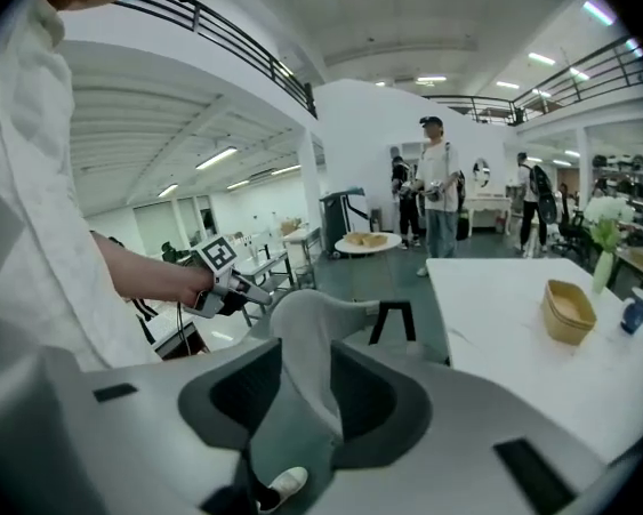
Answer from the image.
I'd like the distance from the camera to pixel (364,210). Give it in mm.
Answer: 2567 mm.
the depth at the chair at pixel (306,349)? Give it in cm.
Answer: 46.3 cm.
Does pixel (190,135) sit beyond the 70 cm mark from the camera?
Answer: Yep.
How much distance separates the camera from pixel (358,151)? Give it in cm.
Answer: 321.1 cm.
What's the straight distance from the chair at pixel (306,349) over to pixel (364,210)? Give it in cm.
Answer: 242.9 cm.
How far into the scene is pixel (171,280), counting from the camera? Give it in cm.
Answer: 24.8 cm.
